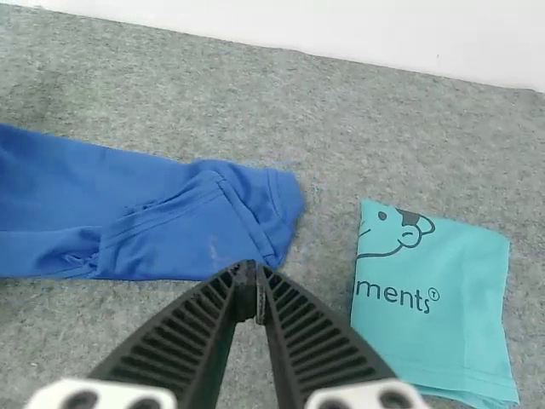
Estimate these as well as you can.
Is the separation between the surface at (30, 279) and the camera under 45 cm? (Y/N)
Y
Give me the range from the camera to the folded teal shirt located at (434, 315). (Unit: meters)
0.320 m
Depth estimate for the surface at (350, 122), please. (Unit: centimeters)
46.9 cm
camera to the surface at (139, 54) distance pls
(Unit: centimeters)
46.0 cm
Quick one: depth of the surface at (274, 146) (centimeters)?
42.0 cm
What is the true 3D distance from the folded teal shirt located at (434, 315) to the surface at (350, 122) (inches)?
9.7 in
